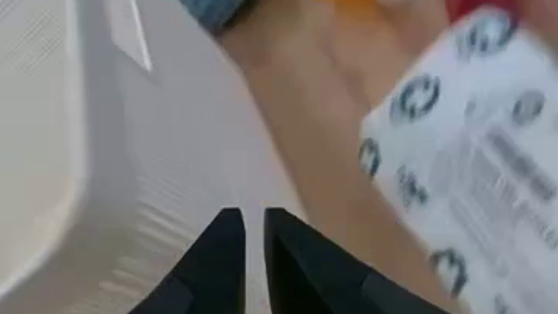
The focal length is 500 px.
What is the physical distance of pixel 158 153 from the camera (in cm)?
20.1

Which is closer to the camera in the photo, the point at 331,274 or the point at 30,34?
the point at 331,274

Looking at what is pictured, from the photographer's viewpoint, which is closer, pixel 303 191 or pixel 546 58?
pixel 546 58

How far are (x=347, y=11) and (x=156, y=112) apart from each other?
237 millimetres

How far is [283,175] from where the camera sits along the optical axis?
36.3 cm

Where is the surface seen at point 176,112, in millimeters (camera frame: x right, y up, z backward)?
(-52, 23, -248)

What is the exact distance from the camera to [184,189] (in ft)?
0.67

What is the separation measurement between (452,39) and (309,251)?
0.765 ft

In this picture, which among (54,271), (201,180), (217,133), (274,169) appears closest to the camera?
(54,271)

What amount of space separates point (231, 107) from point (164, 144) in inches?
5.57

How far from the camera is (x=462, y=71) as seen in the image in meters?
0.27

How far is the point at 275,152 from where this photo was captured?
381mm

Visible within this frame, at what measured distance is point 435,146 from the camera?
10.72 inches

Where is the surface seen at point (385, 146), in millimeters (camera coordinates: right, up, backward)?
(58, 6, -293)

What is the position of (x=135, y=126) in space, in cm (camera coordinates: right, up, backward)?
(-5.7, 1.2, -19.4)

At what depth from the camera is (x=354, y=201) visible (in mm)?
336

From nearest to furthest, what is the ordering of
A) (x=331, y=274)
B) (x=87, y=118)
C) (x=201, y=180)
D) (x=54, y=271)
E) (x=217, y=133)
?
(x=331, y=274) → (x=54, y=271) → (x=87, y=118) → (x=201, y=180) → (x=217, y=133)

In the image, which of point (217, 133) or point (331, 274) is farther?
point (217, 133)

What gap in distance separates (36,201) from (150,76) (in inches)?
11.80

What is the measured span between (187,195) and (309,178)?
16.8 cm

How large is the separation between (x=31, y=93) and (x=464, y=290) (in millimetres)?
342

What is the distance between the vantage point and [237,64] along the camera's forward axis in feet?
1.50

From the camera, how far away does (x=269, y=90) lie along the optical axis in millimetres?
422
